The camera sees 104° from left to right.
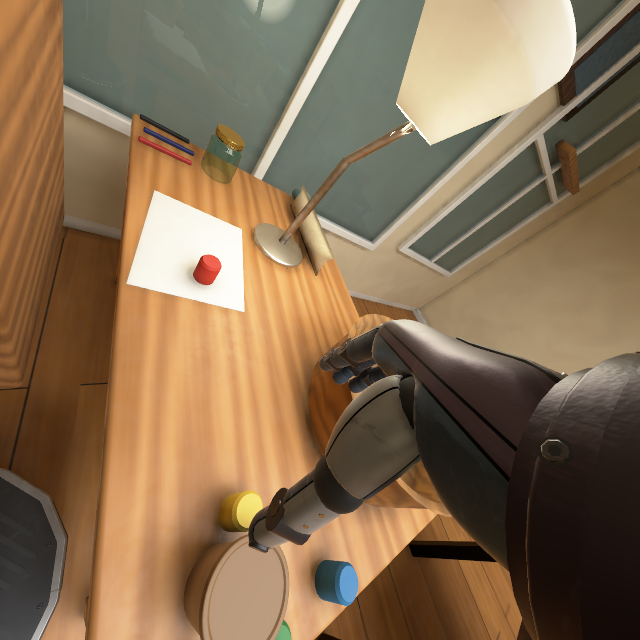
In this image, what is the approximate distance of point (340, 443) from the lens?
0.078m

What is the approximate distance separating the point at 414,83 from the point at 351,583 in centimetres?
77.4

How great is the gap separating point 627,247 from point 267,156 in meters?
2.896

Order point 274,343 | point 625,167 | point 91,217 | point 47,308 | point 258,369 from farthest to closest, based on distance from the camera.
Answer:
1. point 625,167
2. point 91,217
3. point 47,308
4. point 274,343
5. point 258,369

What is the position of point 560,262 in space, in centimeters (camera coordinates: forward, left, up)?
(230.8, -223.9, 53.5)

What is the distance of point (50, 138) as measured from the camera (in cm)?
42.7

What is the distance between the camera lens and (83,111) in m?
0.800

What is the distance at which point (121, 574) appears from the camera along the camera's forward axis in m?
0.272

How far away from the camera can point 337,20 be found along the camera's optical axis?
2.600 feet

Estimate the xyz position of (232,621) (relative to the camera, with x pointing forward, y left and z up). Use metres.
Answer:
(0.237, 0.084, -0.288)

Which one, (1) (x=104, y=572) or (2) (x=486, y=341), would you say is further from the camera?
(2) (x=486, y=341)

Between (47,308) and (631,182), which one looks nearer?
(47,308)

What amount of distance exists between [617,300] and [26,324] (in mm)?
3359

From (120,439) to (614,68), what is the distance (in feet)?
7.685

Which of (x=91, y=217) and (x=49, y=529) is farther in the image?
(x=91, y=217)

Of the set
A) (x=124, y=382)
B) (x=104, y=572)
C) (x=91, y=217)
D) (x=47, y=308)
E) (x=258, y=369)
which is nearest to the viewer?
(x=104, y=572)

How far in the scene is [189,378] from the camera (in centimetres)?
42.3

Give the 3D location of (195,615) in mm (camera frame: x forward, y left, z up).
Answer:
(250, 125, -297)

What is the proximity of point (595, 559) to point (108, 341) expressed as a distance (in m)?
1.311

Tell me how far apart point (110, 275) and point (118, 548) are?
121.8 centimetres

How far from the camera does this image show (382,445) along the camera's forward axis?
7.0 centimetres

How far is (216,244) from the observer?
0.629 metres

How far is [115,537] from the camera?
283 millimetres
